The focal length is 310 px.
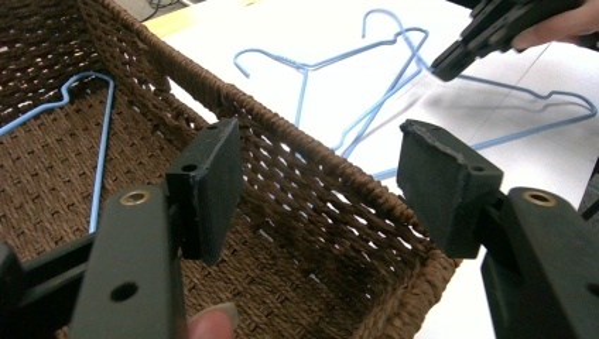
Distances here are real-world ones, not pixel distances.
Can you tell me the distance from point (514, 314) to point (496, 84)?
1.367 feet

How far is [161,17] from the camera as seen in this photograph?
1.617 feet

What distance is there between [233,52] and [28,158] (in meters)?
0.250

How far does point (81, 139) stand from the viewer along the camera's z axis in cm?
29.0

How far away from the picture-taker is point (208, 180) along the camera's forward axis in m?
0.081

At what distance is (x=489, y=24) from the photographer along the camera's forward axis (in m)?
0.309

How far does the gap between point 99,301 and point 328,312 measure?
0.602 feet

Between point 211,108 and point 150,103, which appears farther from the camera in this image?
point 150,103

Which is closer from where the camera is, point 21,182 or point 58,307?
point 58,307

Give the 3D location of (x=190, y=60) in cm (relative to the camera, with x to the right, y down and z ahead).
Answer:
(-7.2, -7.2, 20.0)

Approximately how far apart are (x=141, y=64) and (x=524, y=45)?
1.094ft

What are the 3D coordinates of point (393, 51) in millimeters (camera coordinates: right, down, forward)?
(132, -167, 430)

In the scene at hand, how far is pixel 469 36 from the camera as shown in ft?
1.056

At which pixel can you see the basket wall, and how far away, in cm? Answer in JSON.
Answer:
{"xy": [297, 141], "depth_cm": 15.5}

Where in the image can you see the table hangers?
(304, 67)

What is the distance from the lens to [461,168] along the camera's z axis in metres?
0.079

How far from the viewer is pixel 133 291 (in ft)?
0.177

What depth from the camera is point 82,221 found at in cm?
23.9

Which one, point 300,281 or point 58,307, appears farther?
point 300,281
